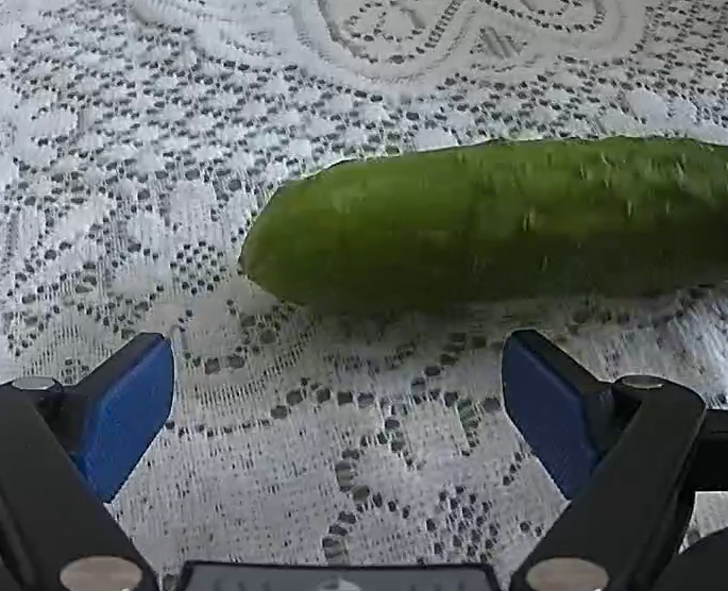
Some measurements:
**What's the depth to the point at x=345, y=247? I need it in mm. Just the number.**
176

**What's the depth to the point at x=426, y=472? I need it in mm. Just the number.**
179

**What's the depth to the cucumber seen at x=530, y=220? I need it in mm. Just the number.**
177

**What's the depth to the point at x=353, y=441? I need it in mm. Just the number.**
182

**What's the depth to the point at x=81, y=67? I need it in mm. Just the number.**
256

